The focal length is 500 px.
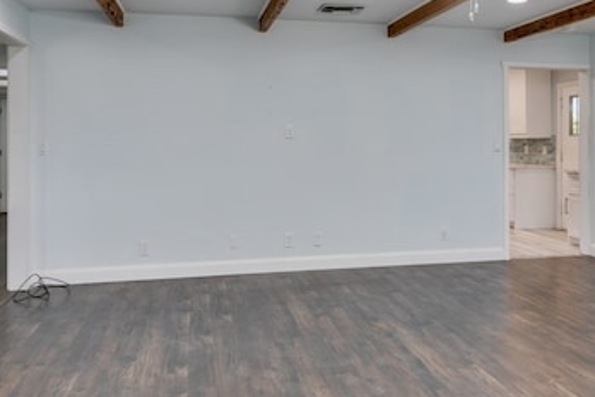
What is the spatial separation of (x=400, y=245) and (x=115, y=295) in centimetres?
284

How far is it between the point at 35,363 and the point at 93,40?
114 inches

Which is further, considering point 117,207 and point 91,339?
point 117,207

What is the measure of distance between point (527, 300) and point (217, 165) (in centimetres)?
300

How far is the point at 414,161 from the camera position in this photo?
5.29 metres

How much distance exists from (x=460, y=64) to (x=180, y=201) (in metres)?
3.30

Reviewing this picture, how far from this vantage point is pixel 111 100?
183 inches

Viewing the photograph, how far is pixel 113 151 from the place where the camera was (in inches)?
185

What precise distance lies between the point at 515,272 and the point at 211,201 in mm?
3099

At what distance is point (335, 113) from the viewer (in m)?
5.09

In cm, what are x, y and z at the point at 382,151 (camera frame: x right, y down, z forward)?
(89, -51, 521)

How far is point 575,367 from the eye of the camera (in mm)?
3003

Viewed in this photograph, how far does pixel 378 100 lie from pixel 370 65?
1.22ft

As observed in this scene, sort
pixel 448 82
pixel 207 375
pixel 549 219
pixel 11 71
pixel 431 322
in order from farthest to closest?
pixel 549 219 → pixel 448 82 → pixel 11 71 → pixel 431 322 → pixel 207 375

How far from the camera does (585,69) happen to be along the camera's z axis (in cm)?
554

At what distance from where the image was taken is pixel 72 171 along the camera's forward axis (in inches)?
183

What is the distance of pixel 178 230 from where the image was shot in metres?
4.89

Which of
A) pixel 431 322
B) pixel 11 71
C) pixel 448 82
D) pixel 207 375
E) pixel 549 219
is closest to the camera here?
pixel 207 375

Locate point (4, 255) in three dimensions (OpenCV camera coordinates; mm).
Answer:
(-3333, 620, 5781)

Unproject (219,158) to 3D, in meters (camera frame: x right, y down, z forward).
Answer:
(-0.77, -0.42, 4.91)

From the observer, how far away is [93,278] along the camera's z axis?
4.73m

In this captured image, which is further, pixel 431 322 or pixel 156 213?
pixel 156 213

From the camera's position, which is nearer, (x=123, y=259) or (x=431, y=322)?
(x=431, y=322)
